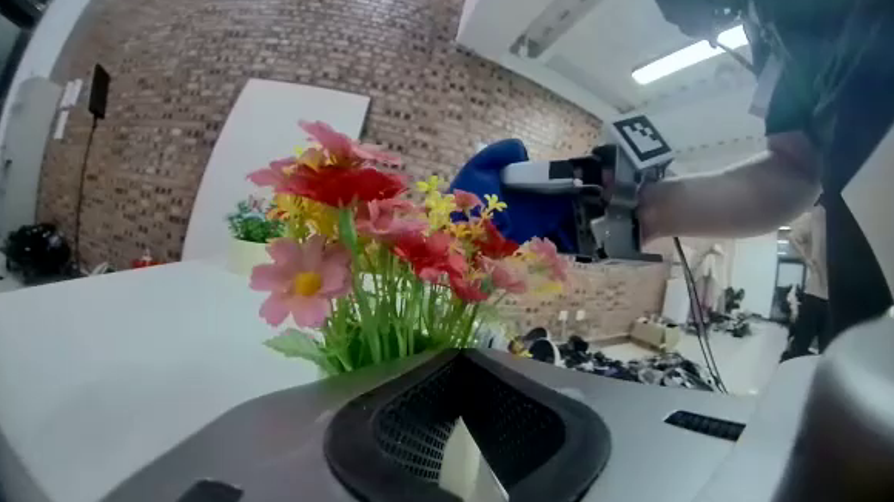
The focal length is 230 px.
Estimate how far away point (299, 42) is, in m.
1.187
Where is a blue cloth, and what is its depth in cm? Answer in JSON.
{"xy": [531, 216], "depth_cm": 24.0}
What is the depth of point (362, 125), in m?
1.312
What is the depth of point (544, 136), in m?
1.868
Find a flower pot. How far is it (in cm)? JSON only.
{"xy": [245, 254], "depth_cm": 43.3}
